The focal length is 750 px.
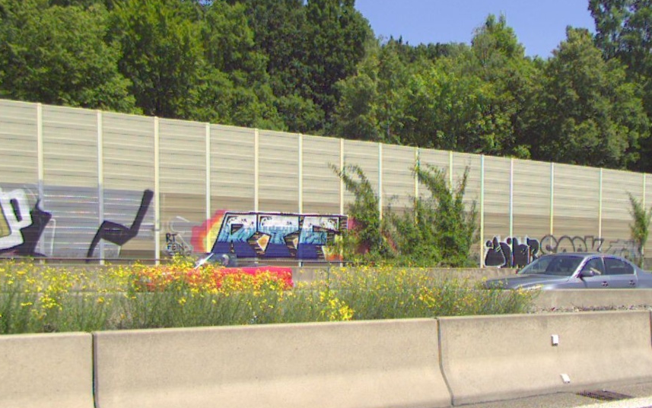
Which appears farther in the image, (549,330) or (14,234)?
(14,234)

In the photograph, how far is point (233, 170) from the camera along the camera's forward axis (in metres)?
28.4

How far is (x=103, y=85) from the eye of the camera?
110ft

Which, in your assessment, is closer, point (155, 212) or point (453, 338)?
point (453, 338)

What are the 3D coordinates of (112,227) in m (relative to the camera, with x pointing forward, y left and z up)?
(25.98, 7.52, -0.80)

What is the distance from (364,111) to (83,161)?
19.8 metres

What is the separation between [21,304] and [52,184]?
64.3ft

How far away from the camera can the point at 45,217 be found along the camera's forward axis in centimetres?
2457

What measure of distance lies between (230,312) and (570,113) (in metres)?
41.6

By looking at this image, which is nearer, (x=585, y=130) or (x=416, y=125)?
(x=585, y=130)

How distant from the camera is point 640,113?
47.0m

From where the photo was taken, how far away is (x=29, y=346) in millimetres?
5346

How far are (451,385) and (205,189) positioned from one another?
2119 cm

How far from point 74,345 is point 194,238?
22121 millimetres

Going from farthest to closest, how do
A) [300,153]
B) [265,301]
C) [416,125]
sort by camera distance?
[416,125] → [300,153] → [265,301]

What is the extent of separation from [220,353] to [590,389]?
432 cm

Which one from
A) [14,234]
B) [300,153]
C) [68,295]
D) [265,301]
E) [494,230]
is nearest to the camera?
[68,295]

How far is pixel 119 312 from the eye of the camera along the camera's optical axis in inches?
274

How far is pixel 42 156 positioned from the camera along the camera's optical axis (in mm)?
24501

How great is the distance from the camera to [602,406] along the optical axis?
7263mm

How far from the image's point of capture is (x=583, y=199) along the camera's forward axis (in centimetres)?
4019

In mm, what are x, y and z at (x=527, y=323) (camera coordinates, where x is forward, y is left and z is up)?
(8325, -2218, -1280)

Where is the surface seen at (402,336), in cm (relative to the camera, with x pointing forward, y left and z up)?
(726, -74, -124)
